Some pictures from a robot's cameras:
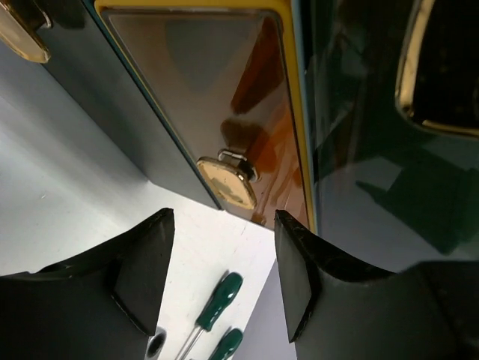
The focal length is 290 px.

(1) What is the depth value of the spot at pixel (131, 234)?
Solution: 10.6 centimetres
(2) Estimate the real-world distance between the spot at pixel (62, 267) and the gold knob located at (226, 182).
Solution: 8.8 centimetres
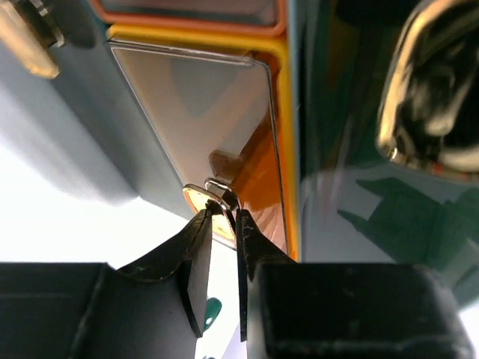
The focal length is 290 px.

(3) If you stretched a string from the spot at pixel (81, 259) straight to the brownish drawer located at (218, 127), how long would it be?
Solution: 18.4 centimetres
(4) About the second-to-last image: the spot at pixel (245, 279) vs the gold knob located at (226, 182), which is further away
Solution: The spot at pixel (245, 279)
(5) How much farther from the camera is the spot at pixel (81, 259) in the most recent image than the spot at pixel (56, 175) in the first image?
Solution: 4.3 centimetres
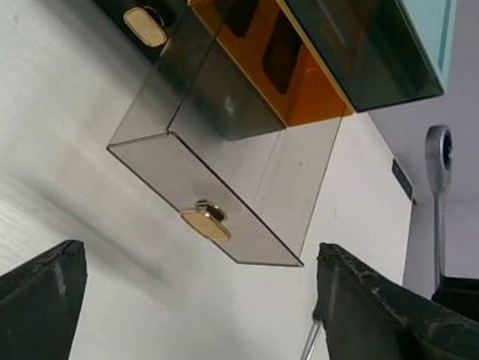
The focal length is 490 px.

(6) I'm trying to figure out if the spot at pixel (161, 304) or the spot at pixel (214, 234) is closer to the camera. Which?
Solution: The spot at pixel (214, 234)
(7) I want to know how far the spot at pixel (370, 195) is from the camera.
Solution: 84.2 centimetres
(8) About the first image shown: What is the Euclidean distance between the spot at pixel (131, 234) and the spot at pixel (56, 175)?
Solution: 11.9 centimetres
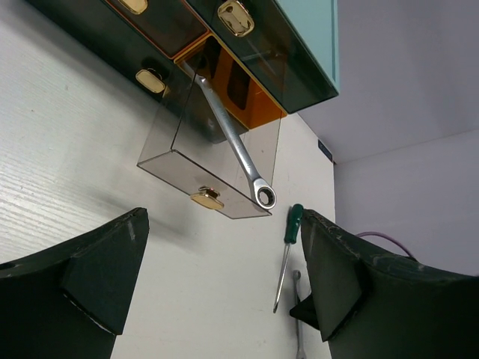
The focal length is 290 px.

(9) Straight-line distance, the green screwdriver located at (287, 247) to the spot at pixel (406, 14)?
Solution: 52.2 centimetres
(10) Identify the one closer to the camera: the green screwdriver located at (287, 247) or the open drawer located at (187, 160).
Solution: The open drawer
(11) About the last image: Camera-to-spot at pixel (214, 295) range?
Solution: 45.4 centimetres
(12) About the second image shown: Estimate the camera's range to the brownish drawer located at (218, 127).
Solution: 11.9 centimetres
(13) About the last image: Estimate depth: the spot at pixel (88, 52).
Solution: 37.7 centimetres
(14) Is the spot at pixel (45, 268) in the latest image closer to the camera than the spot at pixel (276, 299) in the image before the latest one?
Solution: Yes
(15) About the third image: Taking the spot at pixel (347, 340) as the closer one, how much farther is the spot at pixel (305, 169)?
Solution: 33.2 centimetres
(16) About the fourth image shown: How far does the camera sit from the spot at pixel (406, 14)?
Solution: 56.3 centimetres
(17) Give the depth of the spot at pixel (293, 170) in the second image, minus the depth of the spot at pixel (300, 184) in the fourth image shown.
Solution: -64.8 centimetres
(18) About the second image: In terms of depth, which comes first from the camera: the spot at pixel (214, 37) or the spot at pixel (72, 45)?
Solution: The spot at pixel (214, 37)
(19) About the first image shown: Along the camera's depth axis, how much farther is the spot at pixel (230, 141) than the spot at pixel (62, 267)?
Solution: 5.5 centimetres
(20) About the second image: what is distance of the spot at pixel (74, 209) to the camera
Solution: 21.5 centimetres
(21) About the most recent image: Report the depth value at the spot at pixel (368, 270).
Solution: 7.5 centimetres
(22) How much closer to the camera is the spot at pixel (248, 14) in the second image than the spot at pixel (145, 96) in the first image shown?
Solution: 5.9 centimetres
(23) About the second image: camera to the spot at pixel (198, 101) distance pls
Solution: 11.2 centimetres
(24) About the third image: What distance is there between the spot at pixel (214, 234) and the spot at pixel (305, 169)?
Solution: 13.8 centimetres
